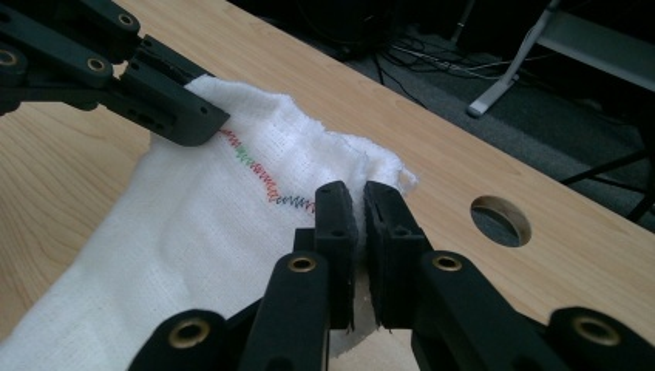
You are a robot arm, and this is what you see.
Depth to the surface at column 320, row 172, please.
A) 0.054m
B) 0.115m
B
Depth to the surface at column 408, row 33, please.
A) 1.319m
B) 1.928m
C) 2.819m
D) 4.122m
B
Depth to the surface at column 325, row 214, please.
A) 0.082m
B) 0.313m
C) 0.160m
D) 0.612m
A
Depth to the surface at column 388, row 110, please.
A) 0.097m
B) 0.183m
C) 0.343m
C
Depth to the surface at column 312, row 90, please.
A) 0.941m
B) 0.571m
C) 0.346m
C
